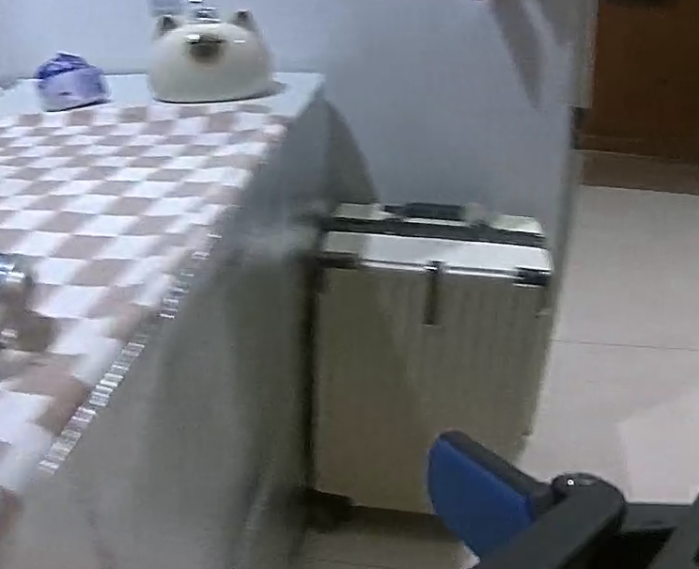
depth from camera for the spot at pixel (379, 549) 1.184m
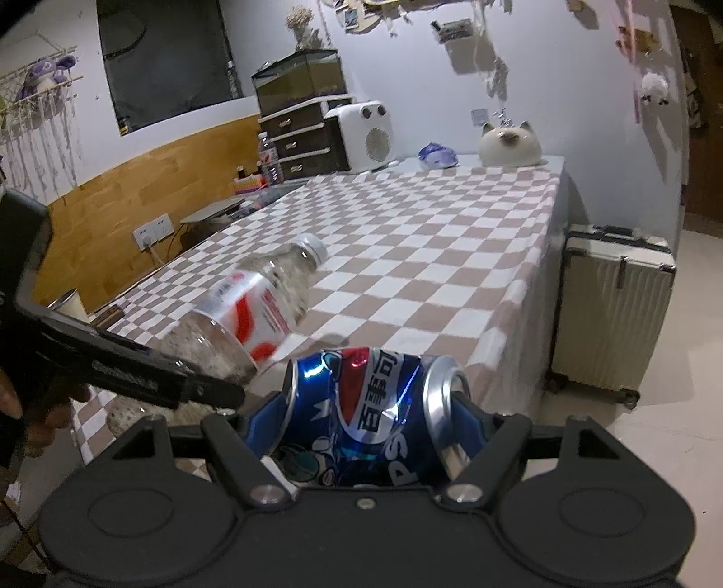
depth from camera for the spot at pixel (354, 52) 0.972m
